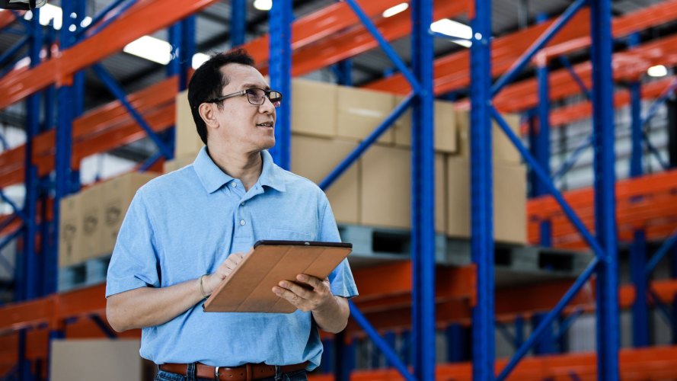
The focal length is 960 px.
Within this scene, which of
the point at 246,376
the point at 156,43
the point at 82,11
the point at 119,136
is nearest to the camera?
the point at 246,376

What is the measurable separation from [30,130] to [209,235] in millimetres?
10696

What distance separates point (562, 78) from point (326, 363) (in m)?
11.0

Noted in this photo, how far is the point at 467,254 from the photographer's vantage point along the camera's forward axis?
732cm

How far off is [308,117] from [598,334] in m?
3.05

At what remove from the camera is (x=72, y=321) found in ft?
41.8

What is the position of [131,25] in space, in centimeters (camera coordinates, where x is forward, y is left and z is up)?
(767, 166, 132)

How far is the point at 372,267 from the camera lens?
7.25m

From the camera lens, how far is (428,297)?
21.5 ft

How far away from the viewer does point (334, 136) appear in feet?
21.3

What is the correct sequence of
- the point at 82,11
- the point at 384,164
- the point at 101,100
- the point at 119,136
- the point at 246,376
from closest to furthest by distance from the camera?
the point at 246,376 < the point at 384,164 < the point at 82,11 < the point at 119,136 < the point at 101,100

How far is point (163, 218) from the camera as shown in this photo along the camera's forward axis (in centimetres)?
267

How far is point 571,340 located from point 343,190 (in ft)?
62.7

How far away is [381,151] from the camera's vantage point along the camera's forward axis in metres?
6.81

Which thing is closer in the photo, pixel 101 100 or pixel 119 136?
pixel 119 136

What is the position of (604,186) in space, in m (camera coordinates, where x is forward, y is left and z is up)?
(7.74, -2.15, 0.03)

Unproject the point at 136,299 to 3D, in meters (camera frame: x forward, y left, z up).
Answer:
(2.60, 0.55, -0.30)

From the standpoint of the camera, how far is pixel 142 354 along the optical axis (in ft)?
8.86

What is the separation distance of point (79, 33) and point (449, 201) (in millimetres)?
3898

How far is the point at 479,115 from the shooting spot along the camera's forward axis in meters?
7.12

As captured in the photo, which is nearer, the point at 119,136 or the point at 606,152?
the point at 606,152

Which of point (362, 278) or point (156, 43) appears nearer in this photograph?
point (362, 278)

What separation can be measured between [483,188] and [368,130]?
97 cm
